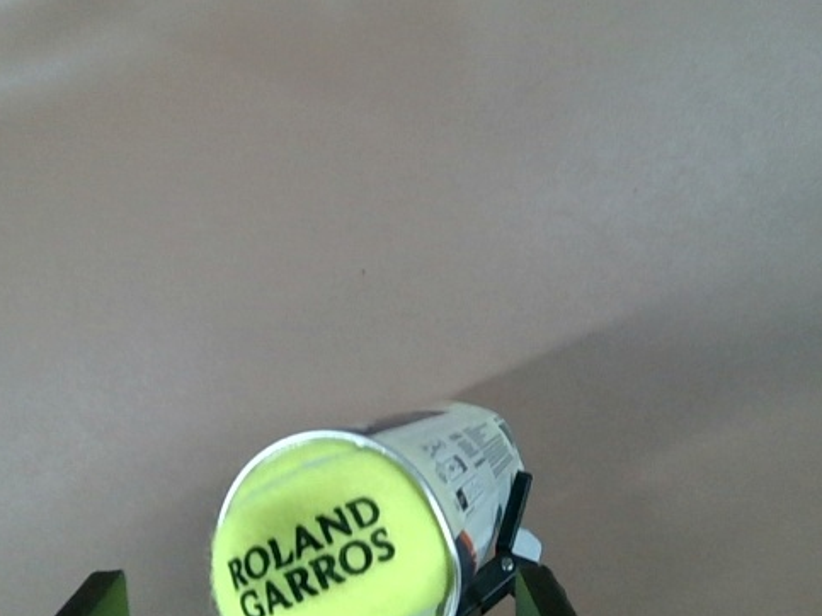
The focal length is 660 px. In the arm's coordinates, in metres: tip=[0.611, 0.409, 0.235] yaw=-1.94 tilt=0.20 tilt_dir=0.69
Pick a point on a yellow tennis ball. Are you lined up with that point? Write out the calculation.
Yellow tennis ball: pixel (332, 564)
Spot straight below the gripper: (322, 579)
Error right in the picture ≈ 0.004 m
Error up in the picture ≈ 0.007 m
Picture right, in the arm's axes = (cos(yaw), sin(yaw)) = (cos(-1.94), sin(-1.94)) = (-0.361, -0.933)
Picture up, in the arm's axes = (-sin(yaw), cos(yaw)) = (0.933, -0.361)
Move = error right × picture right + error up × picture up = 0.004 × (-0.361, -0.933) + 0.007 × (0.933, -0.361) = (0.005, -0.006) m
Goal = tip + move = (0.611, 0.409) + (0.005, -0.006) = (0.616, 0.403) m
Length of the move = √(0.005² + (-0.006)²) = 0.008 m
Lined up (within 0.02 m)? 0.008 < 0.02, so yes
